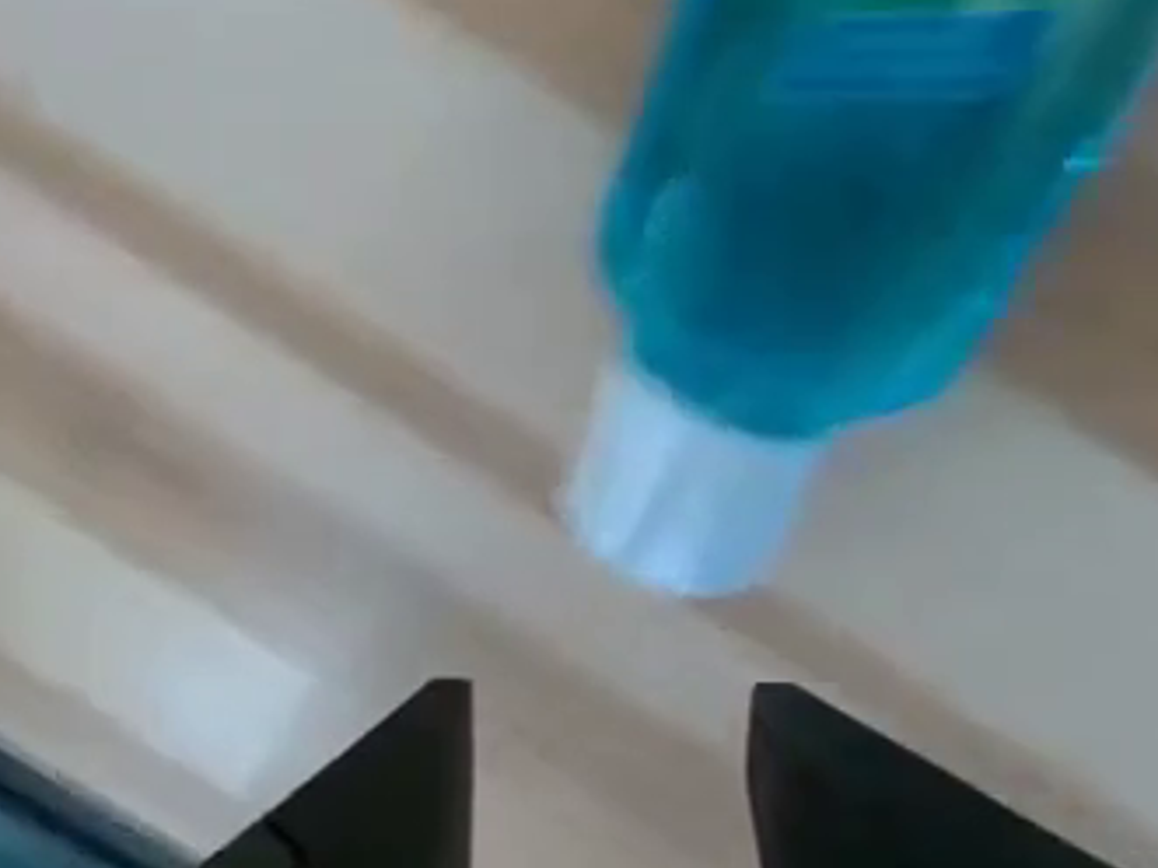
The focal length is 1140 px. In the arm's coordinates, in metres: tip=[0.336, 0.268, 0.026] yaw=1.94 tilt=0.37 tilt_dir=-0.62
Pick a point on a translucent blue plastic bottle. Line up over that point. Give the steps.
Translucent blue plastic bottle: pixel (911, 50)
Spot straight below the gripper: (679, 552)
Error right in the image ≈ 0.016 m
Error up in the image ≈ 0.059 m
Image right, in the arm's axes = (cos(yaw), sin(yaw)) = (cos(1.94), sin(1.94)) = (-0.361, 0.933)
Image up, in the arm's axes = (-sin(yaw), cos(yaw)) = (-0.933, -0.361)
Move = error right × image right + error up × image up = 0.016 × (-0.361, 0.933) + 0.059 × (-0.933, -0.361) = (-0.061, -0.006) m
Target = tip + move = (0.336, 0.268) + (-0.061, -0.006) = (0.275, 0.262) m
Length of the move = √((-0.061)² + (-0.006)²) = 0.061 m
Lined up before the move (within 0.02 m)? 0.061 ≥ 0.02, so no
